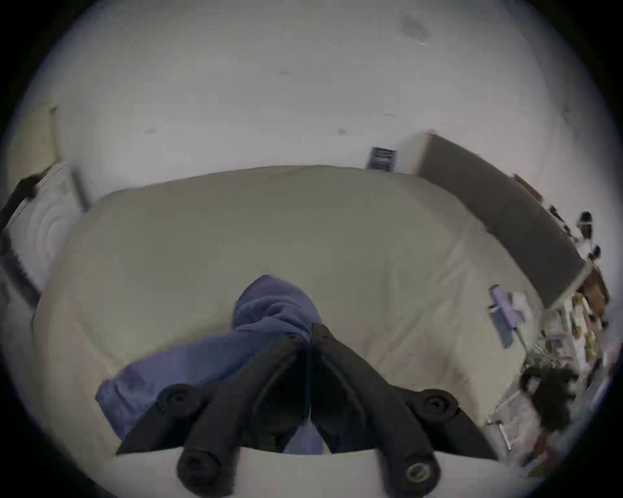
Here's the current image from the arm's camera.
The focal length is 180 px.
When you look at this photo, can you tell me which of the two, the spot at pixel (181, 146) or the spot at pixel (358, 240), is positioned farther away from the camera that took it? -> The spot at pixel (181, 146)
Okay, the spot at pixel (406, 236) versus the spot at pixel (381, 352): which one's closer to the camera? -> The spot at pixel (381, 352)
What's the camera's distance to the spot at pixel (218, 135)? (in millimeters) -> 682 mm
